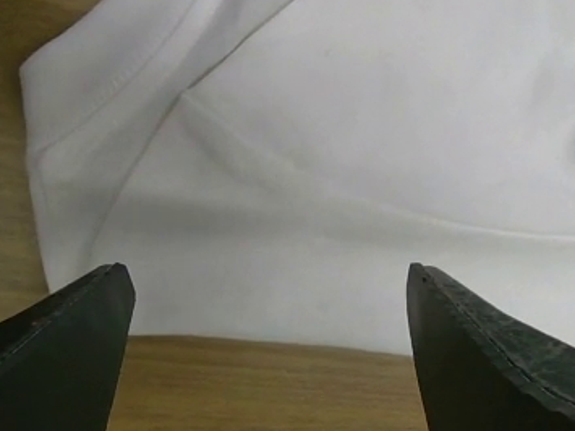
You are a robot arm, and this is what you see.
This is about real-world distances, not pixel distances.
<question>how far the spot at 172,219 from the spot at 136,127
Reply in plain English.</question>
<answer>distance from the spot at 172,219 to the spot at 136,127 is roughly 1.2 in</answer>
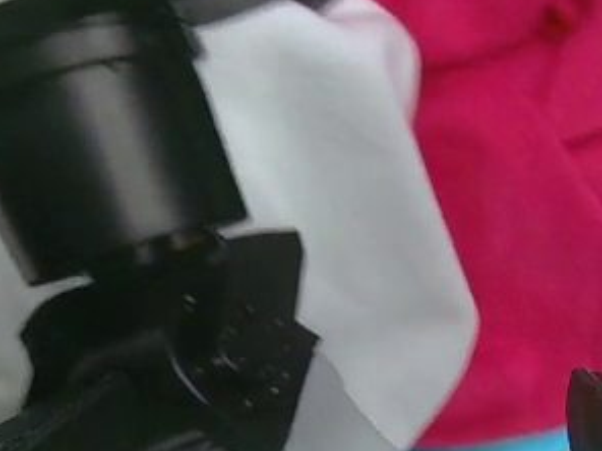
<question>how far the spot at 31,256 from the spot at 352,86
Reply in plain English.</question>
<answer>distance from the spot at 31,256 to the spot at 352,86 is roughly 2.1 in</answer>
